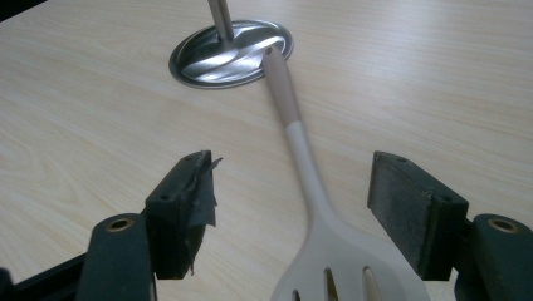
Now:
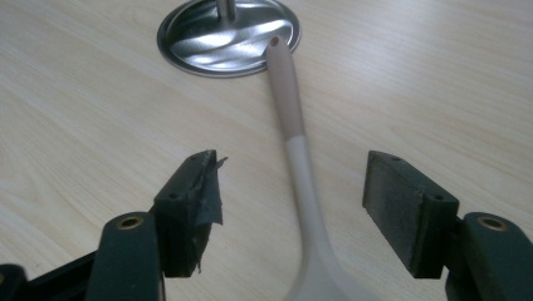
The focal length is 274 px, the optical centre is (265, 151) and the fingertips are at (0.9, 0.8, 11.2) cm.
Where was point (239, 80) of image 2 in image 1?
[241, 88]
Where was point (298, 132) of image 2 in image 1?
[294, 119]
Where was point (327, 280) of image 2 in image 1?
[332, 239]
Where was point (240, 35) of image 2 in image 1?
[241, 53]
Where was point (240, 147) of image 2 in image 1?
[246, 140]
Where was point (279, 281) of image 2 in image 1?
[289, 246]
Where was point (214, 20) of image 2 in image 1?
[216, 44]
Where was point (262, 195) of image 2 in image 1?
[267, 176]
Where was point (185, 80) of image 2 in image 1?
[195, 94]
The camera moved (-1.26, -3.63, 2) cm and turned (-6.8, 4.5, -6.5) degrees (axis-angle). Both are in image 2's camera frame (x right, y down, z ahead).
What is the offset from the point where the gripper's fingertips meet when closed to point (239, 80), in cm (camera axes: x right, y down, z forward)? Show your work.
Same point in image 1: (241, 88)
Lens distortion: small
Corrected for the turn = (241, 88) rotated by (6.8, -4.5, 6.5) degrees = (227, 48)
Disparity in y = 48 - 80 = -32 px
Pixels from centre = 48 - 151 = -103 px
Depth = (focal length * move down - pixels from centre * move ahead) / disparity = (274 * (-3.63) - (-103) * 2) / (-32) = (-994.62 - (-206)) / (-32) = -788.62 / (-32) = 24.6 cm
Right of the camera = (x - centre x) * depth / focal length = (239 - 265) * 24.6 / 274 = -2.3 cm
Down from the camera = (y - centre y) * depth / focal length = (80 - 151) * 24.6 / 274 = -6.4 cm
Offset = (right, down, depth) - fingertips = (-2.3, -6.4, 24.6) - (0.9, 0.8, 11.2) = (-3.2, -7.2, 13.4) cm
If I closed now, would that point be between the fingertips? no
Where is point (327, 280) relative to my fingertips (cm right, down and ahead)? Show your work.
Same point in image 1: (332, 239)
Lens distortion: small
Corrected for the turn = (332, 239) rotated by (6.8, -4.5, 6.5) degrees = (300, 209)
Disparity in y = 209 - 280 = -71 px
Pixels from centre = 209 - 151 = 58 px
Depth = (focal length * move down - pixels from centre * move ahead) / disparity = (274 * (-3.63) - 58 * 2) / (-71) = (-994.62 - 116) / (-71) = -1110.62 / (-71) = 15.6 cm
Right of the camera = (x - centre x) * depth / focal length = (327 - 265) * 15.6 / 274 = 3.5 cm
Down from the camera = (y - centre y) * depth / focal length = (280 - 151) * 15.6 / 274 = 7.3 cm
Offset = (right, down, depth) - fingertips = (3.5, 7.3, 15.6) - (0.9, 0.8, 11.2) = (2.6, 6.5, 4.4) cm
If I closed now, would that point be between the fingertips? no
